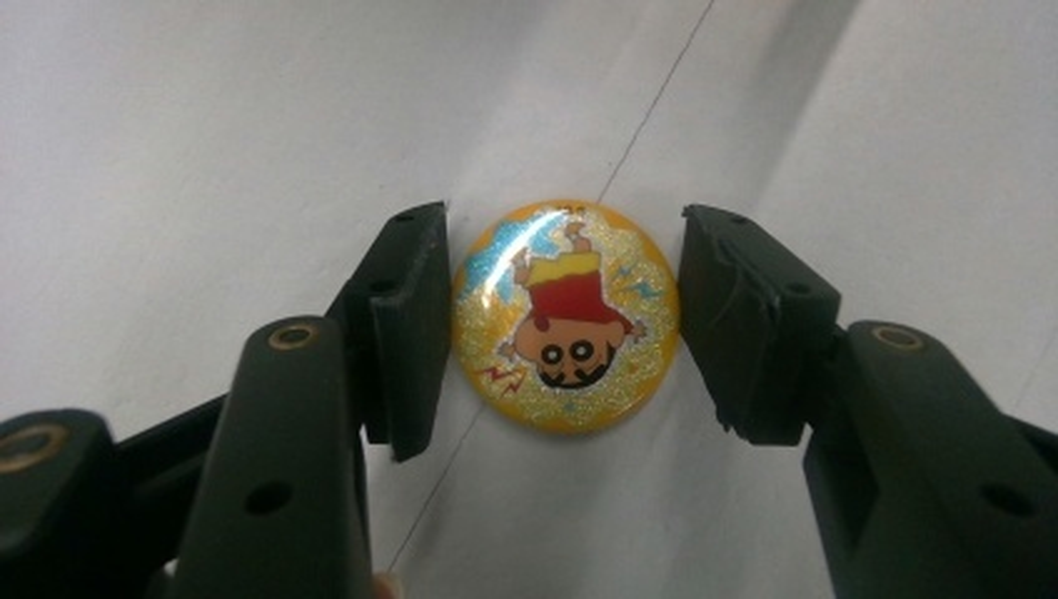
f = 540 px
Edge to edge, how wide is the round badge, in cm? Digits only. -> 3.9
